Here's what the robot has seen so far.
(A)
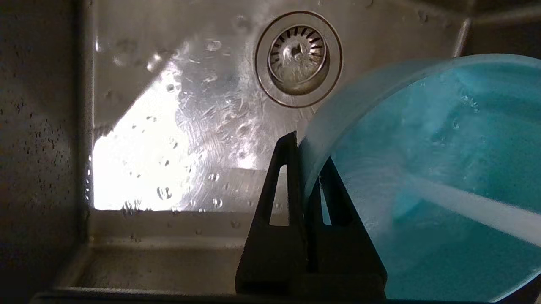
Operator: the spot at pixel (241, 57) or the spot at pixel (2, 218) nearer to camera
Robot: the spot at pixel (2, 218)
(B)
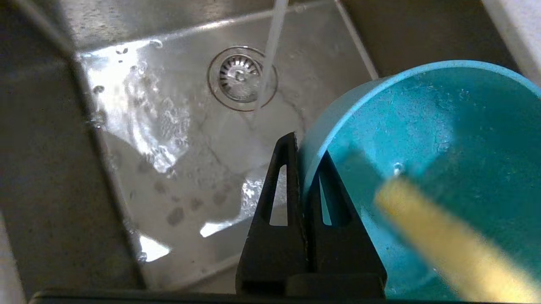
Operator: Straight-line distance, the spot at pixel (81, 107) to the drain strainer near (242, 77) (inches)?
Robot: 9.5 inches
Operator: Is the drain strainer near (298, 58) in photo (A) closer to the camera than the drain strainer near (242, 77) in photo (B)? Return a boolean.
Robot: true
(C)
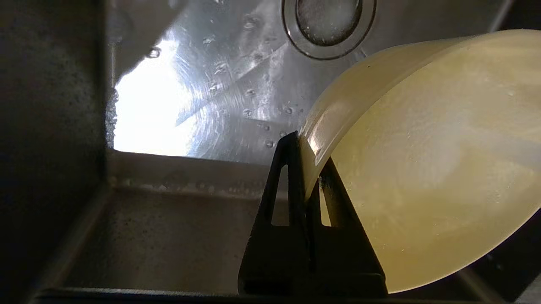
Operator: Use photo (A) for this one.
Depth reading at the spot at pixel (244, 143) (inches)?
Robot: 14.4 inches
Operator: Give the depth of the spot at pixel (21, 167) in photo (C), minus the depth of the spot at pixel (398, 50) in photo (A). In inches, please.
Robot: -7.3 inches
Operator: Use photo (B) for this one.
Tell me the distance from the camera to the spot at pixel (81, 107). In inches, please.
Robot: 15.1 inches
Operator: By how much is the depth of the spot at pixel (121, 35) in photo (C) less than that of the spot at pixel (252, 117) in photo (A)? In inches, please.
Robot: 2.6 inches
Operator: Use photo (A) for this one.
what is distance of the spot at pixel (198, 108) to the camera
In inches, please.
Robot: 13.2 inches
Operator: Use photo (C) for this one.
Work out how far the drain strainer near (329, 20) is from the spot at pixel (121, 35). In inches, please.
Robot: 9.4 inches
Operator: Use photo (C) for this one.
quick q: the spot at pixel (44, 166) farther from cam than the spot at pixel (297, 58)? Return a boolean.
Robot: false
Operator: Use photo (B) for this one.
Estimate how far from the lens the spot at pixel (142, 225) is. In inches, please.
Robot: 15.3 inches
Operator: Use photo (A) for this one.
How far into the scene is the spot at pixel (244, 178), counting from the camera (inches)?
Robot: 15.0 inches
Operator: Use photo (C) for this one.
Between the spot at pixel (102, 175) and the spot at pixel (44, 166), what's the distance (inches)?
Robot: 5.2 inches
